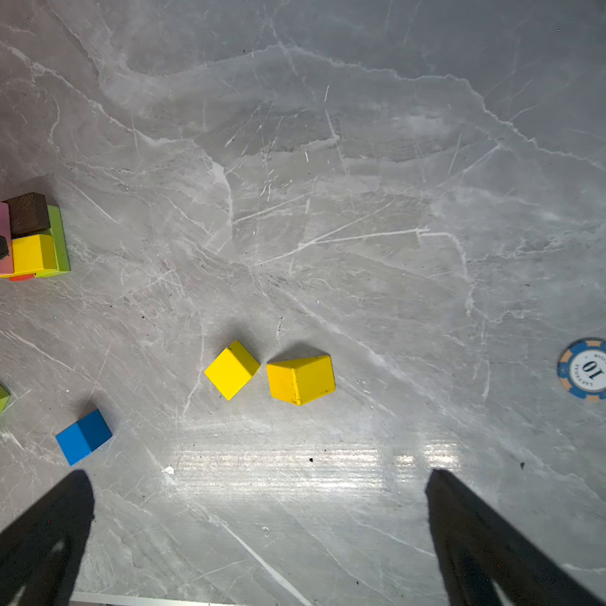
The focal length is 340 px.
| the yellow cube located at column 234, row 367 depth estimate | 270 mm |
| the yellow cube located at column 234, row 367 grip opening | 36 mm |
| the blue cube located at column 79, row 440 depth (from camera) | 309 mm |
